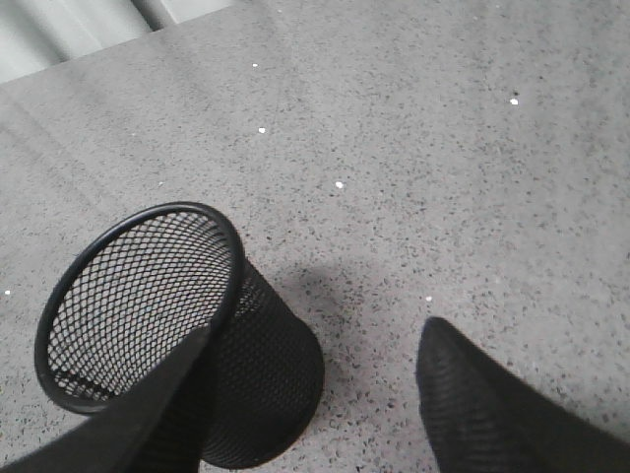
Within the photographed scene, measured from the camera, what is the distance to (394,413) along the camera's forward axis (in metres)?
0.217

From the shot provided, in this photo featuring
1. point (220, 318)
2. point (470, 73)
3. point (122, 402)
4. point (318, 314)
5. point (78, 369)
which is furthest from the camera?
point (470, 73)

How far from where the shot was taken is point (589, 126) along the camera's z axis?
0.274 meters

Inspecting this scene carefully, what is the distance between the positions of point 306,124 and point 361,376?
0.208 meters

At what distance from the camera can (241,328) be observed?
7.02 inches

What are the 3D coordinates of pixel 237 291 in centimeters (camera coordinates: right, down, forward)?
(-2.9, 2.3, 17.0)

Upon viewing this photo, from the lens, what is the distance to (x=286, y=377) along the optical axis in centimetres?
21.0

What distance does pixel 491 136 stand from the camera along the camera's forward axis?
29.6cm

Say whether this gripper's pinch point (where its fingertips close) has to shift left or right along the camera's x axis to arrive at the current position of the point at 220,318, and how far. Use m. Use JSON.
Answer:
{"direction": "left", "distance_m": 0.034}

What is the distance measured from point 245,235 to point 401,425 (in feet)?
0.529

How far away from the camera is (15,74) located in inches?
26.45

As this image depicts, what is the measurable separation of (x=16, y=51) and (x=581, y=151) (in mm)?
690

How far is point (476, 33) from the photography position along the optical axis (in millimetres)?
362

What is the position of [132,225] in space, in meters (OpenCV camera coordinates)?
(-0.082, -0.001, 0.214)

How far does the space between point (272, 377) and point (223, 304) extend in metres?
0.051

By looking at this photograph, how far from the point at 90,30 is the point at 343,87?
1.300ft

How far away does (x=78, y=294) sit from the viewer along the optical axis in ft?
0.687

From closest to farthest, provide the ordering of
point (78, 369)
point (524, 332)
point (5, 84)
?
point (78, 369), point (524, 332), point (5, 84)

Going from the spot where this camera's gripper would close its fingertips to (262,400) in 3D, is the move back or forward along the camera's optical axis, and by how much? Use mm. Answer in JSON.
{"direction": "forward", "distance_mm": 83}

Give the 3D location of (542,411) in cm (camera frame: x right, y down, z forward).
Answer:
(3.4, 2.8, 7.3)

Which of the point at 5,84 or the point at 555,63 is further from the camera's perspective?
the point at 5,84

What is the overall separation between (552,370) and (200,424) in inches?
6.46

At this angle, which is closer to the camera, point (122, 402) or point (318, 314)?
point (122, 402)

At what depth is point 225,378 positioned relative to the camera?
0.583 ft

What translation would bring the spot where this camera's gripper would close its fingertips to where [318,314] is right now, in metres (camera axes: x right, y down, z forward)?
(-0.001, 0.017, 0.146)

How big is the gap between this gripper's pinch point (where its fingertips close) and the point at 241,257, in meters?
0.071

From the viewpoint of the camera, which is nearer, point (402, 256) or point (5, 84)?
point (402, 256)
